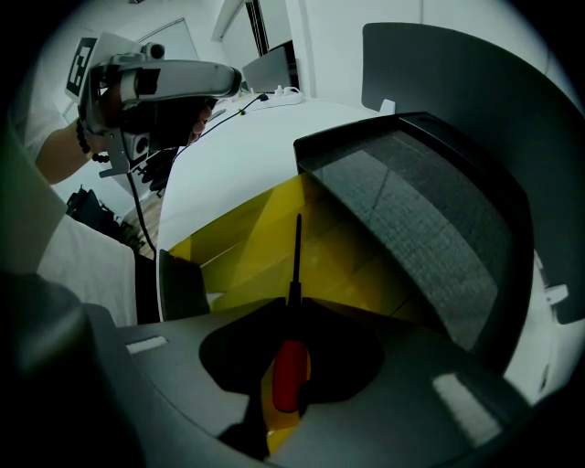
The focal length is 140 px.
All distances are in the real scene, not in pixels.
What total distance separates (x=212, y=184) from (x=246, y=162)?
0.075 meters

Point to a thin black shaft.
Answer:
[297, 256]

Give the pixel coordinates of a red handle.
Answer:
[285, 375]

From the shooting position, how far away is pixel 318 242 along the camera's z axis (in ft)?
0.441

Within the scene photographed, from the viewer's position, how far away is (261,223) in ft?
0.475

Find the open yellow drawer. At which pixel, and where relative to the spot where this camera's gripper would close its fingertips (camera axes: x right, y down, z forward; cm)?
[246, 239], offset (-4.7, -4.4, 4.3)

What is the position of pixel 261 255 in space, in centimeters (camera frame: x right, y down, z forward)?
(-3.4, 2.5, 13.9)

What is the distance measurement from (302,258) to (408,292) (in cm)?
10.3

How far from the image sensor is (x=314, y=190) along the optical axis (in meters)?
0.147

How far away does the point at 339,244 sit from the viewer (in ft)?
0.426

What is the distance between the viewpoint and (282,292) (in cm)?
12.0

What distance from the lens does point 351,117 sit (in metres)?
0.287

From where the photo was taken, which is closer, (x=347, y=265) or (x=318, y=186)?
(x=347, y=265)

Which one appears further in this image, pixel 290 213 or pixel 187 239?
pixel 290 213

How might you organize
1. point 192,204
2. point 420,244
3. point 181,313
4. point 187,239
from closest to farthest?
point 420,244
point 181,313
point 187,239
point 192,204

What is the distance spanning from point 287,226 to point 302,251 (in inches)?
1.32

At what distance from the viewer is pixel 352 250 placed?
125mm

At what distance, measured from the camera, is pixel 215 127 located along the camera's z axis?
439 mm

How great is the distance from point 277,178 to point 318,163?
101 mm

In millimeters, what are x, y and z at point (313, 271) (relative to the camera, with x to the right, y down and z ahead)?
(17, 37, 123)
